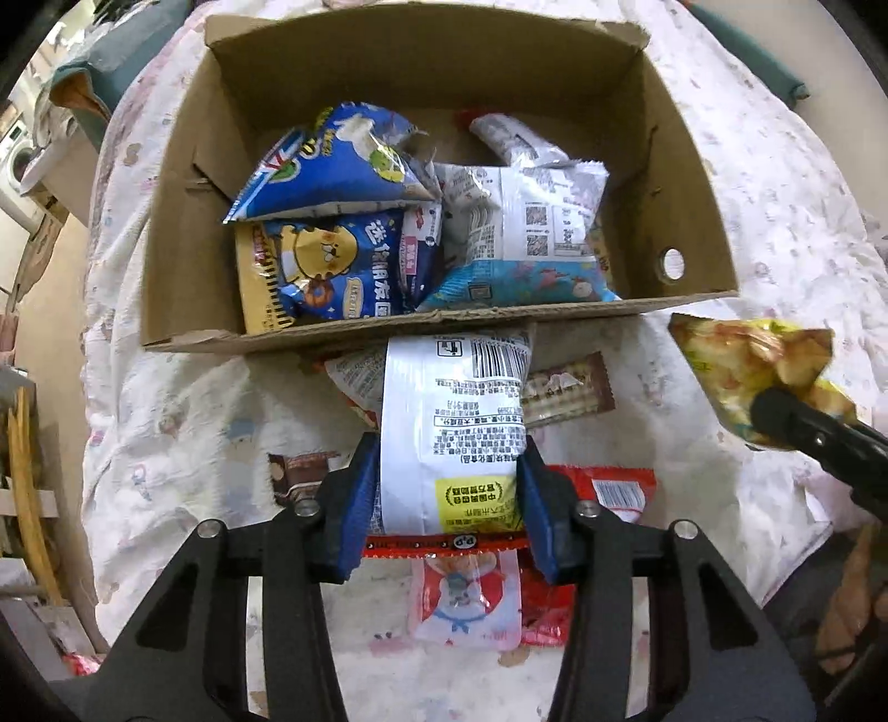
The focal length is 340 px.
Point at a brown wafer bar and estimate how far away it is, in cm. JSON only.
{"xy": [566, 389], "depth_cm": 18.9}
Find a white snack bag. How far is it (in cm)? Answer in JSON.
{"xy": [455, 421], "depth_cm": 10.2}
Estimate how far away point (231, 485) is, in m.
0.153
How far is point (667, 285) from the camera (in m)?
0.184
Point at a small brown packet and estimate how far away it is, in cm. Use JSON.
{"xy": [297, 470], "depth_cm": 15.5}
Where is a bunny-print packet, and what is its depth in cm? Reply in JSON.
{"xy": [460, 600], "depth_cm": 13.6}
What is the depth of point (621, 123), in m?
0.182
